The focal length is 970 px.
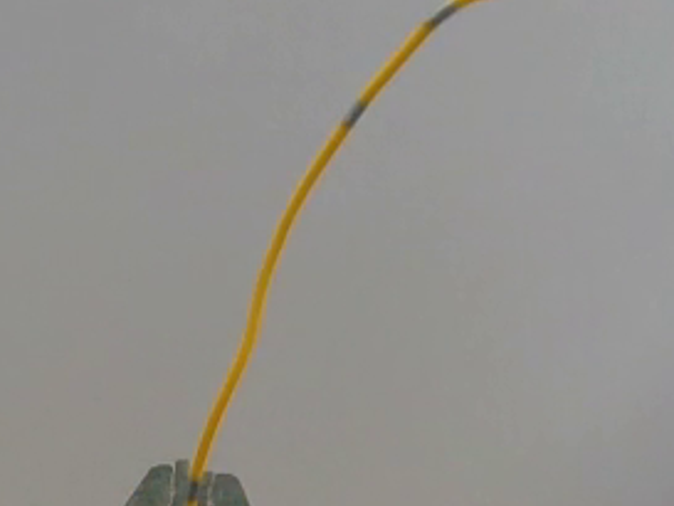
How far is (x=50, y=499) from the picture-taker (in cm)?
65.7

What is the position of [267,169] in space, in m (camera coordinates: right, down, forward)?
(-0.050, -0.058, 0.695)

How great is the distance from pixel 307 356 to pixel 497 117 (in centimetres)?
23.3

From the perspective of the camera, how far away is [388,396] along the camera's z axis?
2.512 ft

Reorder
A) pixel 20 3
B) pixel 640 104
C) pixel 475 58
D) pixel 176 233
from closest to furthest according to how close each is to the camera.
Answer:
pixel 20 3, pixel 176 233, pixel 475 58, pixel 640 104

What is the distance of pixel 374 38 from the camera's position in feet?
2.352

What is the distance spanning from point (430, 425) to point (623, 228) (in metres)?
0.232

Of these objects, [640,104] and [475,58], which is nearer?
[475,58]

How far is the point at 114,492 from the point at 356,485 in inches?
7.81

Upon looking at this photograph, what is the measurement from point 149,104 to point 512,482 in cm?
44.3

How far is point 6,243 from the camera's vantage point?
0.622 meters

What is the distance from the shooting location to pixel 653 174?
84.5 centimetres

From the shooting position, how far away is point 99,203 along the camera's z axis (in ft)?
2.120

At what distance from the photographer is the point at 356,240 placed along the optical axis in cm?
73.4

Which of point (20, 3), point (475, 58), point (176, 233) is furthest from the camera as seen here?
point (475, 58)

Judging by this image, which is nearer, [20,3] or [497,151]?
[20,3]

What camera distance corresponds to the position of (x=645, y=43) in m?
0.822

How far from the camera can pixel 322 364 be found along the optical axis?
0.736 m

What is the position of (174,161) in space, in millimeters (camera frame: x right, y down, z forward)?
(-112, -61, 665)

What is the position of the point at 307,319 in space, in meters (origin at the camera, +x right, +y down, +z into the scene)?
(-0.023, 0.051, 0.726)

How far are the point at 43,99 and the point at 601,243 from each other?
46.7 cm

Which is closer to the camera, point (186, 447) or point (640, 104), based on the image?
point (186, 447)

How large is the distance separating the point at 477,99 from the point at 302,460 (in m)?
0.304
